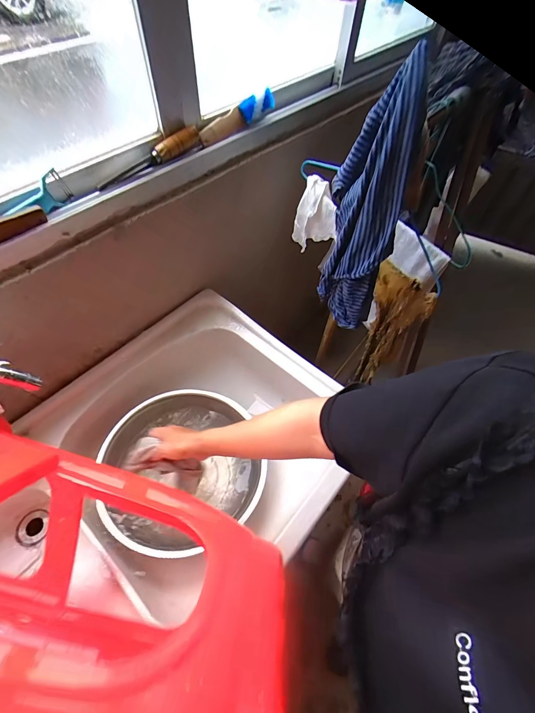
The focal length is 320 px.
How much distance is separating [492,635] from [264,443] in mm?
325

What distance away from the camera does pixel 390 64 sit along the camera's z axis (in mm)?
974

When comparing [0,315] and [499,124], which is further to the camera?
[499,124]

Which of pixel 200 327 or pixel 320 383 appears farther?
pixel 200 327

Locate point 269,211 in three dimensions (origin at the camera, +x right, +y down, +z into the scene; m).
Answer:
(0.005, -0.401, 0.876)

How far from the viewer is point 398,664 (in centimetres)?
25.3

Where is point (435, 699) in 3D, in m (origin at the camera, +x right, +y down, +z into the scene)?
(0.113, 0.232, 0.214)

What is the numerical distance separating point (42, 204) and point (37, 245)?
0.227 ft

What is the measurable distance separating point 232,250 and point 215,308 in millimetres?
307

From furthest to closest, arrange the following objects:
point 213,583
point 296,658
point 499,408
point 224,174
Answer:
point 296,658, point 224,174, point 213,583, point 499,408

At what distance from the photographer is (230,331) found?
33.34 inches

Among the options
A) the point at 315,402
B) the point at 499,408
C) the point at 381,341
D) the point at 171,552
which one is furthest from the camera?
the point at 381,341

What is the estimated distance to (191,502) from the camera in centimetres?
42.3

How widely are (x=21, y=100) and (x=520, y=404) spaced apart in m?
0.687

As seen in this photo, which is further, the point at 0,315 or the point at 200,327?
the point at 200,327

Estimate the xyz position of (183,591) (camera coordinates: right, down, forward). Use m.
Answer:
(-0.166, 0.464, 0.625)

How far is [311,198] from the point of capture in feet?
2.398

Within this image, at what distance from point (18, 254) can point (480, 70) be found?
0.881m

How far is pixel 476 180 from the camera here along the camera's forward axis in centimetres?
99.8

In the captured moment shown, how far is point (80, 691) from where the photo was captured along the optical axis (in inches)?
7.94

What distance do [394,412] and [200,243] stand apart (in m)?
0.895

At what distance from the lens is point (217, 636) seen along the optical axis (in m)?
0.252

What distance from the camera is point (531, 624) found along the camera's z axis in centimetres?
16.9
